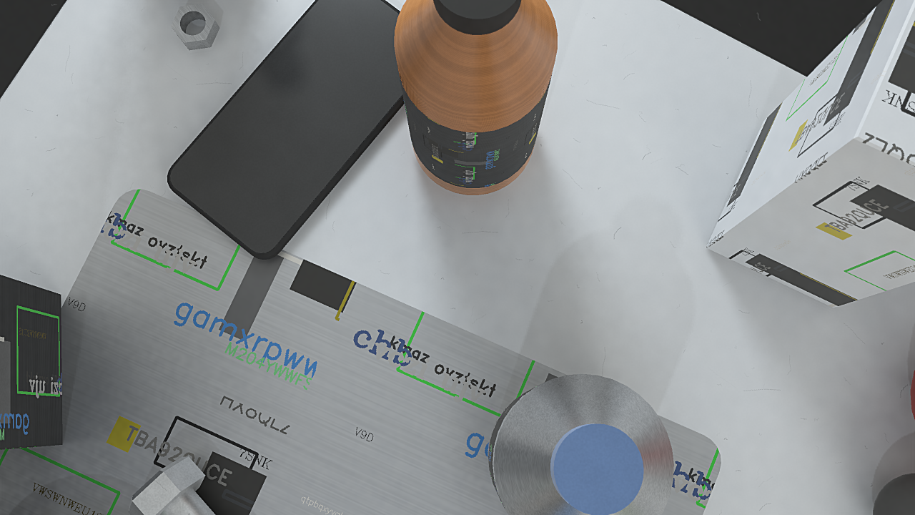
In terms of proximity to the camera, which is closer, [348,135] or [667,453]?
[667,453]

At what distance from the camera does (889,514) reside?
427mm

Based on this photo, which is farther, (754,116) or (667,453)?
(754,116)

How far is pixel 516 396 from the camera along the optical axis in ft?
1.53

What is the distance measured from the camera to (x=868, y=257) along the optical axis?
1.261ft

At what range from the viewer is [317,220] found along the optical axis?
0.48 metres

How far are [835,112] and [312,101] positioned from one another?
0.25 meters

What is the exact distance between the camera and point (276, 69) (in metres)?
0.48

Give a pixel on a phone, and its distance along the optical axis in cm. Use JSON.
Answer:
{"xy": [294, 125], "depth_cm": 48.0}

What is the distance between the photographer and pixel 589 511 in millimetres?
324

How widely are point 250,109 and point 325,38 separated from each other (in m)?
0.05

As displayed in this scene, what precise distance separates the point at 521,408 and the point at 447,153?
115 mm

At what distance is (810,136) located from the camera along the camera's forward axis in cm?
35.7

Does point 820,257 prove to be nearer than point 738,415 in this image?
Yes

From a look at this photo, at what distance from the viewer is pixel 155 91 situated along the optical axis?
49.3cm

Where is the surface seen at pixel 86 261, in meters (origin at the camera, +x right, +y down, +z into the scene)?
(-0.181, 0.002, 0.478)

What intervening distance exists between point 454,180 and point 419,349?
0.08 meters

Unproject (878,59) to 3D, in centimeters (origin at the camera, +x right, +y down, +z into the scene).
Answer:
(13.4, -6.3, 31.1)
